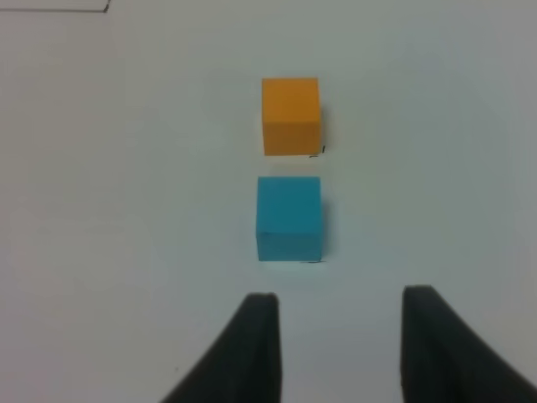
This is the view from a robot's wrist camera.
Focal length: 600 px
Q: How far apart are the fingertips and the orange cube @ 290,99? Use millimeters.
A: 310
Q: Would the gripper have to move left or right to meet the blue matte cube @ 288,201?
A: left
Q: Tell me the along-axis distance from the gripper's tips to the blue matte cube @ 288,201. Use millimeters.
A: 236
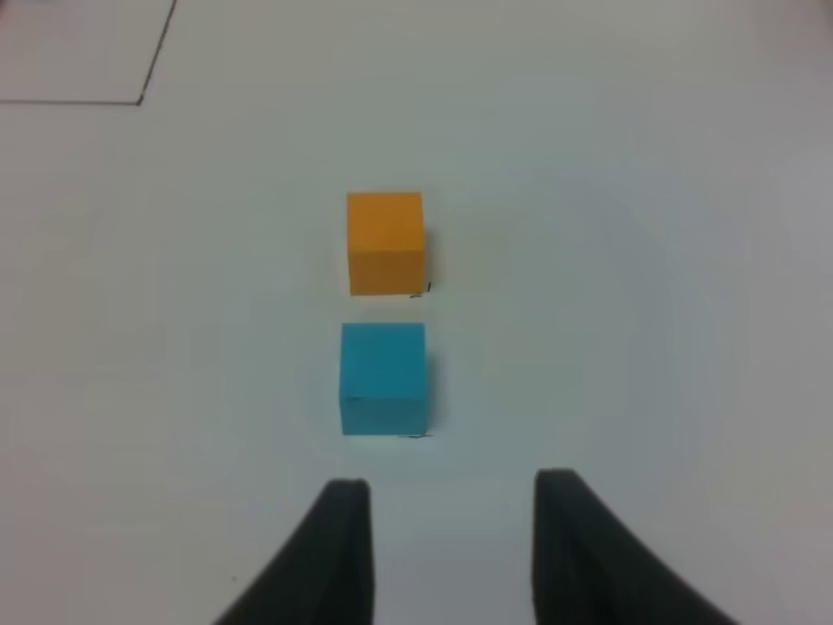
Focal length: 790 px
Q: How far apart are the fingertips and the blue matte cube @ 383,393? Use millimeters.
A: 242
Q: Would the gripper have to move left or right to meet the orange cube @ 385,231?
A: left
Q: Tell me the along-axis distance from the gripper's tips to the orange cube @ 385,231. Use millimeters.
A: 301
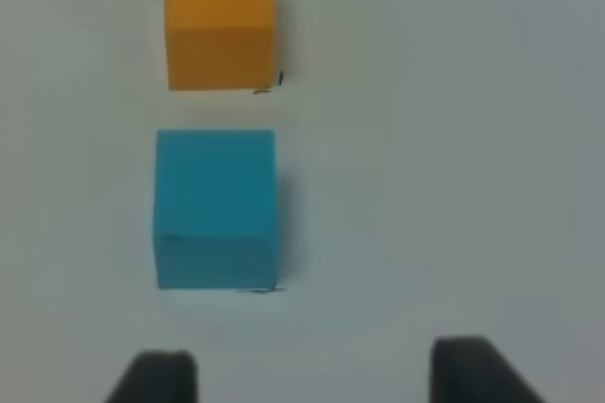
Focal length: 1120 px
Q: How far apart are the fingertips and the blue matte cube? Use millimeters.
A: 242
